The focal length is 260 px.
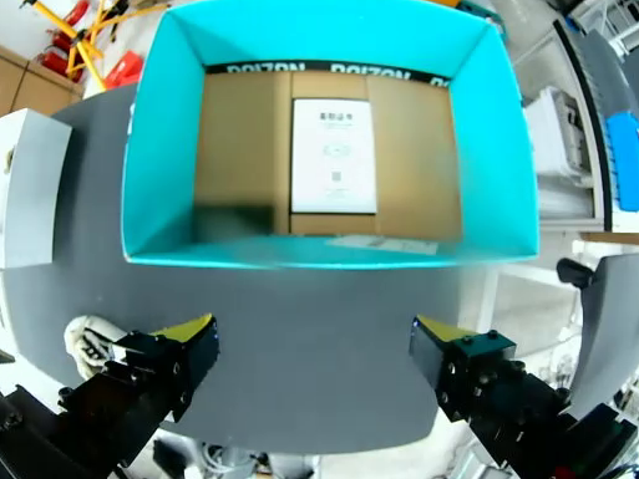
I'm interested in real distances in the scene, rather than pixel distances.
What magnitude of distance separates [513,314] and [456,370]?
1.438 feet

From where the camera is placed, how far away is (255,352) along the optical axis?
355 millimetres

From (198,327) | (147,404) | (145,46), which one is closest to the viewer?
(147,404)

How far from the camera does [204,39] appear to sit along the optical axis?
0.242 meters

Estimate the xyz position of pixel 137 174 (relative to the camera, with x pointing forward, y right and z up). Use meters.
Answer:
(0.203, -0.174, 0.060)

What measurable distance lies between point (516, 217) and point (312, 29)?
0.322 meters

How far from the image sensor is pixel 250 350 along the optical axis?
1.163ft

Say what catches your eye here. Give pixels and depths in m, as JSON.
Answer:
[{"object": "open teal cardboard shoebox", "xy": [167, 121], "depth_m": 0.246}]

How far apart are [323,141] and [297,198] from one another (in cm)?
8.7

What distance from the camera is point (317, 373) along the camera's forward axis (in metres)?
0.358

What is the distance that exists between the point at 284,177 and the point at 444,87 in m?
0.290

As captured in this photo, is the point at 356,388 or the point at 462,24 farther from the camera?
the point at 356,388

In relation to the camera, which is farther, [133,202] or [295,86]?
[295,86]

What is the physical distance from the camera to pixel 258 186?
0.343 m

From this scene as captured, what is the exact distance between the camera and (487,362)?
0.204 feet

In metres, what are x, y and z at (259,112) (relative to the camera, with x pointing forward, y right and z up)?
(0.337, -0.085, 0.180)

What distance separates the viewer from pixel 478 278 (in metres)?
0.359

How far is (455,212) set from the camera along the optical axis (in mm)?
345
